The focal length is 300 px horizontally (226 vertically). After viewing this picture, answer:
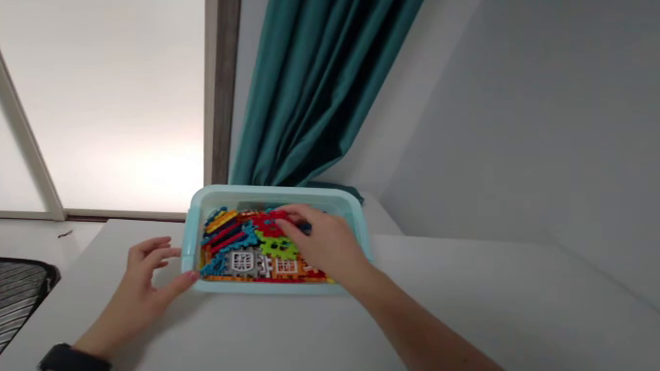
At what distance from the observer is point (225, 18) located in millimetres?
771

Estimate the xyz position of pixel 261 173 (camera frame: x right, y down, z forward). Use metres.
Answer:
(-0.237, -0.054, 1.043)

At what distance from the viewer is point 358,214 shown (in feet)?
1.49

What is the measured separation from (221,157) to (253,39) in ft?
1.80

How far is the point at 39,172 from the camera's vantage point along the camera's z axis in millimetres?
1074

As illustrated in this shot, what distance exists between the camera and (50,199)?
1190 millimetres

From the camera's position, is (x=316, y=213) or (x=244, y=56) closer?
(x=316, y=213)

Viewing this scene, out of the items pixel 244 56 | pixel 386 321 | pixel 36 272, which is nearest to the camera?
pixel 386 321

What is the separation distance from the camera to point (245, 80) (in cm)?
91.5

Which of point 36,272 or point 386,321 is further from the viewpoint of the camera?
point 36,272

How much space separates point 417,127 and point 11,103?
148.0 centimetres

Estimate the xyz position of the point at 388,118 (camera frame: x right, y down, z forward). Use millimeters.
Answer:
(206, -334, 1207)

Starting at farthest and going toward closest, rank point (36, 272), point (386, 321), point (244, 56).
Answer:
point (244, 56) > point (36, 272) > point (386, 321)

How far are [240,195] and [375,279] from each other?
0.744 ft

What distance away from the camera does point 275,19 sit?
697mm

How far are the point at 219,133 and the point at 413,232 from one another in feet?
2.98

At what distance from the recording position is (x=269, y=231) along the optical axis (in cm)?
42.0

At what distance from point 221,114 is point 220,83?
0.14 meters

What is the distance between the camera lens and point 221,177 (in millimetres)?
1183

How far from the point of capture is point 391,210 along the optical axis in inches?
54.81

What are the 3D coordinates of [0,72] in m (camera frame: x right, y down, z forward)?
(-1.074, -0.497, 0.721)

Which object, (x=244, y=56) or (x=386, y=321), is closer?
(x=386, y=321)

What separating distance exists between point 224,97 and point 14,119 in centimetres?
84.2
